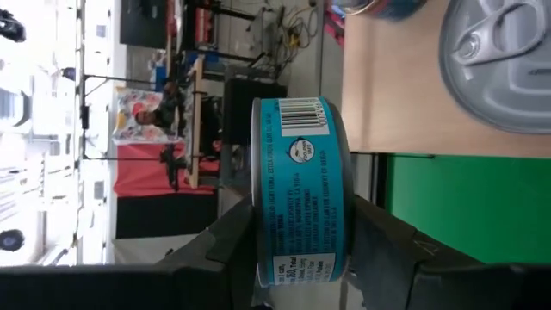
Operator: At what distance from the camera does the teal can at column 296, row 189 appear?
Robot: 0.09 m
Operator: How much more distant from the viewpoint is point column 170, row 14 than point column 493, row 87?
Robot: 2.57 m
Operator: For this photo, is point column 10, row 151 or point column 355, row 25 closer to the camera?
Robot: point column 355, row 25
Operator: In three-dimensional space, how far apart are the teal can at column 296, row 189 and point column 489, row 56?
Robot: 0.10 m
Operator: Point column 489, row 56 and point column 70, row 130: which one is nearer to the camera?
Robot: point column 489, row 56
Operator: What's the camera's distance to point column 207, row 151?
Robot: 2.99 m
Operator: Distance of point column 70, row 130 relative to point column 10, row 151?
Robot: 0.64 m
